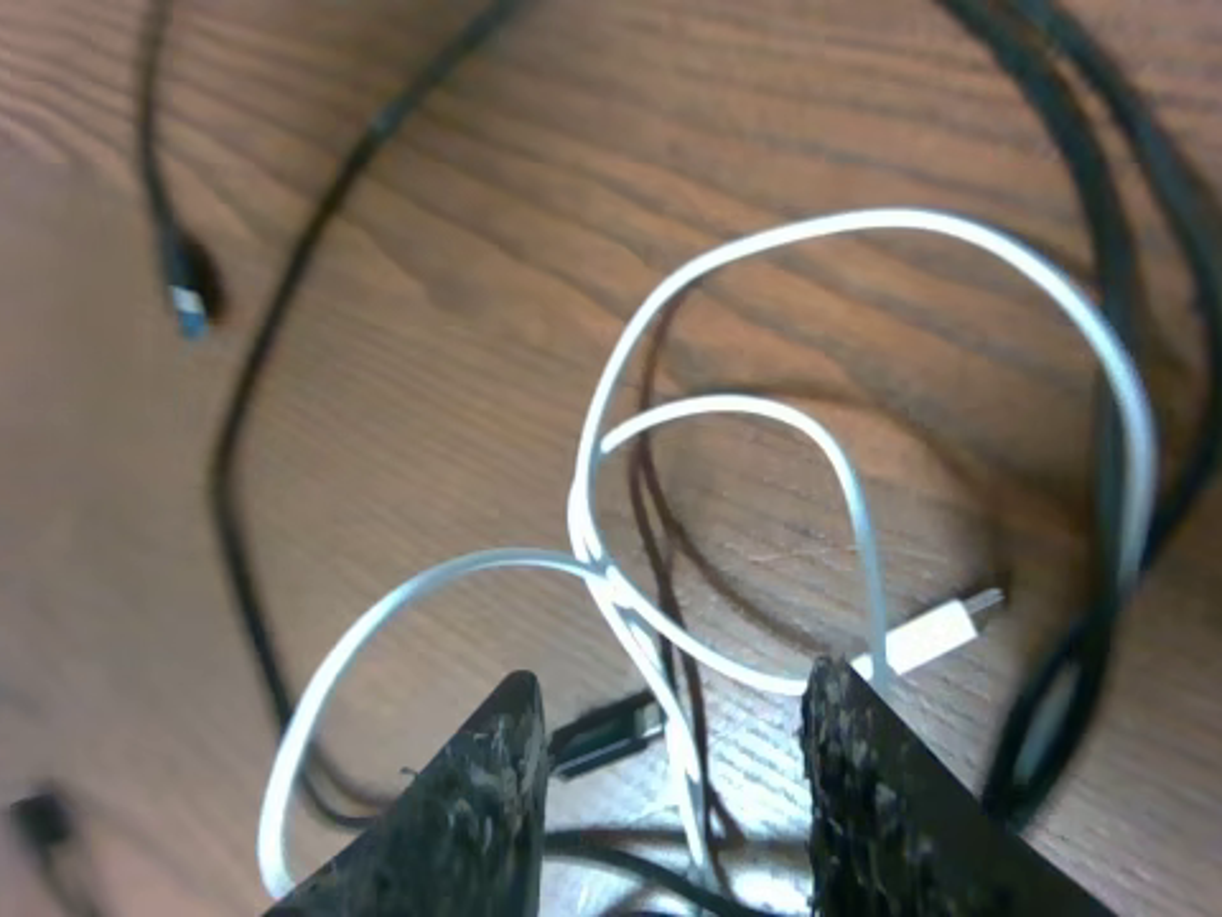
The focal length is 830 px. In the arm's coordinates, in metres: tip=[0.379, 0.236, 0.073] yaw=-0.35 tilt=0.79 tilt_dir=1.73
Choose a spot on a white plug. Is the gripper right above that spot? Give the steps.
White plug: at (943, 627)
Where the gripper would land: (833, 718)
Offset right in the picture ~ 0.023 m
Offset up in the picture ~ 0.018 m
Picture right, in the arm's axes = (cos(yaw), sin(yaw)) = (cos(-0.35), sin(-0.35)) = (0.939, -0.343)
Picture up, in the arm's axes = (-sin(yaw), cos(yaw)) = (0.343, 0.939)
Move = offset right * picture right + offset up * picture up = 0.023 * (0.939, -0.343) + 0.018 * (0.343, 0.939) = (0.028, 0.009) m
New position = tip + move = (0.379, 0.236) + (0.028, 0.009) = (0.407, 0.245) m
Length of the move = sqrt(0.028**2 + 0.009**2) = 0.029 m
Lined up (within 0.02 m)? 0.029 >= 0.02, so no
